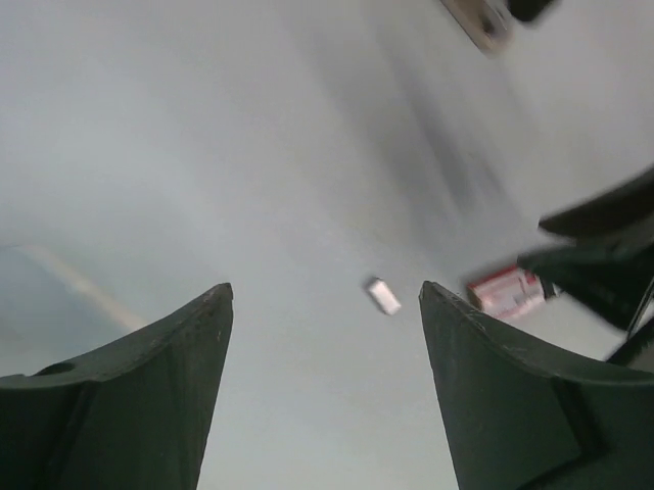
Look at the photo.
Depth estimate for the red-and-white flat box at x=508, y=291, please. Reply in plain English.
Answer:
As far as I can tell, the red-and-white flat box at x=508, y=291 is 33.9 cm from the camera.
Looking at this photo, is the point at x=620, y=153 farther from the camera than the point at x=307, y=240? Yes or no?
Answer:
Yes
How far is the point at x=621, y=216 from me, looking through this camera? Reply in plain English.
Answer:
The point at x=621, y=216 appears at a camera distance of 22.5 cm.
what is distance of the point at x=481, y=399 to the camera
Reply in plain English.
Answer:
The point at x=481, y=399 is at a depth of 9.1 cm.
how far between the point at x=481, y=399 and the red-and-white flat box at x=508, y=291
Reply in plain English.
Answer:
The 3D distance between the point at x=481, y=399 and the red-and-white flat box at x=508, y=291 comes to 27.4 cm.
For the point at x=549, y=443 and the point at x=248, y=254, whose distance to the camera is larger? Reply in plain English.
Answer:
Of the two, the point at x=549, y=443 and the point at x=248, y=254, the farther is the point at x=248, y=254.
